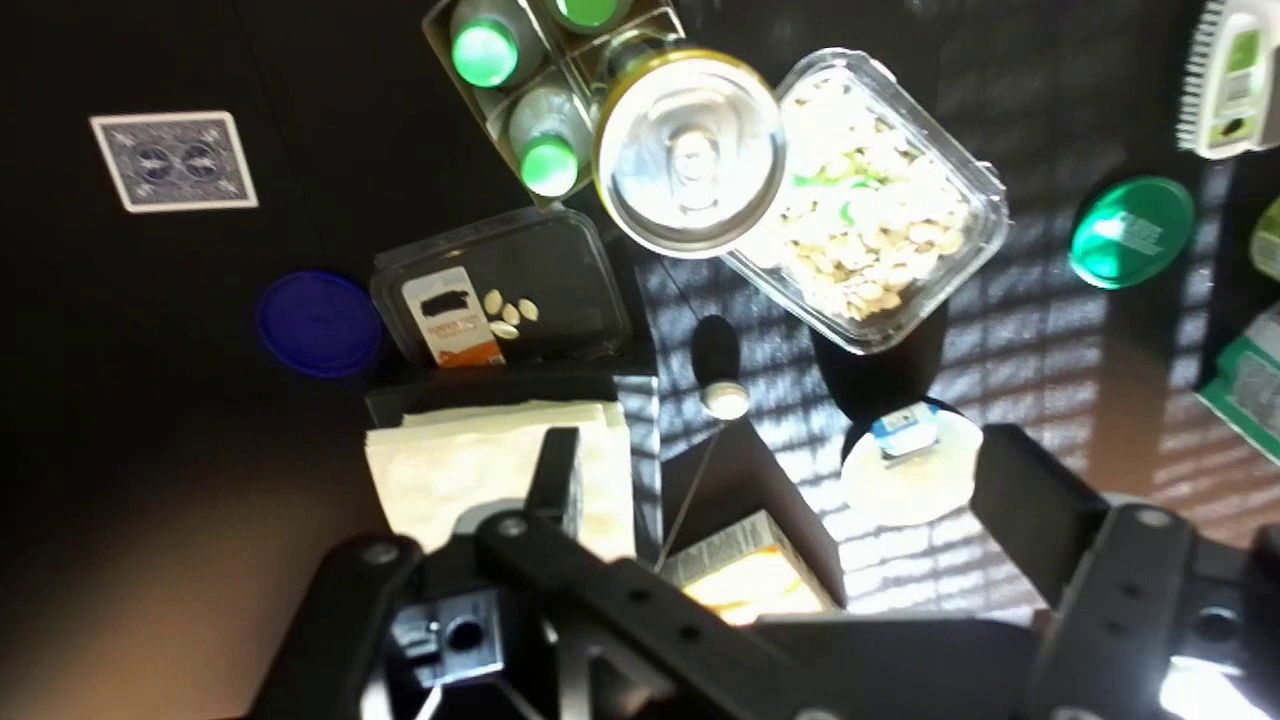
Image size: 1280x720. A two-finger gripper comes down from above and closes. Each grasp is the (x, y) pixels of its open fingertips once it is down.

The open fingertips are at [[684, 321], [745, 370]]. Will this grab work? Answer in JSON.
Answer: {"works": false, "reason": "finger_hits_object"}

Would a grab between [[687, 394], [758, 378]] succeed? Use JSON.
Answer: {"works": true}

